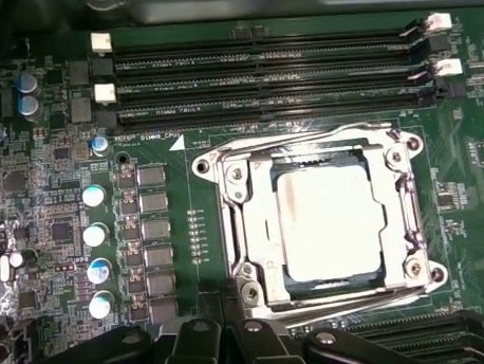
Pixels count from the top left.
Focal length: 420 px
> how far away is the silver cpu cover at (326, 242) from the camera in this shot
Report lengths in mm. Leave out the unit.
165
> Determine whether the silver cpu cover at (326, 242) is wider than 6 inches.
no
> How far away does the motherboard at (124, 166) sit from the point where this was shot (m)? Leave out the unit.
0.170
